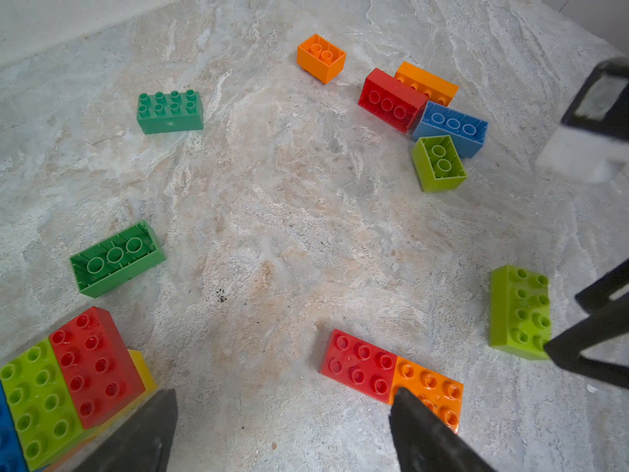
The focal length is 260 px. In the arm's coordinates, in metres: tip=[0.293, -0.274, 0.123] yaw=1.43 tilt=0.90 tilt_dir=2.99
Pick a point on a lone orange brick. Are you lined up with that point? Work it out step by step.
Lone orange brick: pixel (321, 56)
Spot straight below the gripper: (281, 386)
Error right in the image ≈ 0.044 m
Error up in the image ≈ 0.310 m
Image right, in the arm's axes = (cos(yaw), sin(yaw)) = (cos(1.43), sin(1.43)) = (0.140, 0.990)
Image up, in the arm's axes = (-sin(yaw), cos(yaw)) = (-0.990, 0.140)
Move = error right × image right + error up × image up = 0.044 × (0.140, 0.990) + 0.310 × (-0.990, 0.140) = (-0.301, 0.087) m
Target = tip + move = (0.293, -0.274) + (-0.301, 0.087) = (-0.008, -0.187) m
Length of the move = √((-0.301)² + 0.087²) = 0.313 m
Lined up (within 0.02 m)? 0.313 ≥ 0.02, so no
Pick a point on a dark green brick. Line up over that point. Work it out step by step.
Dark green brick: pixel (169, 113)
Spot straight below the gripper: (281, 386)
Error right in the image ≈ -0.115 m
Error up in the image ≈ 0.234 m
Image right, in the arm's axes = (cos(yaw), sin(yaw)) = (cos(1.43), sin(1.43)) = (0.140, 0.990)
Image up, in the arm's axes = (-sin(yaw), cos(yaw)) = (-0.990, 0.140)
Move = error right × image right + error up × image up = -0.115 × (0.140, 0.990) + 0.234 × (-0.990, 0.140) = (-0.248, -0.081) m
Target = tip + move = (0.293, -0.274) + (-0.248, -0.081) = (0.045, -0.355) m
Length of the move = √((-0.248)² + (-0.081)²) = 0.261 m
Lined up to begin with (within 0.02 m)? 0.261 ≥ 0.02, so no
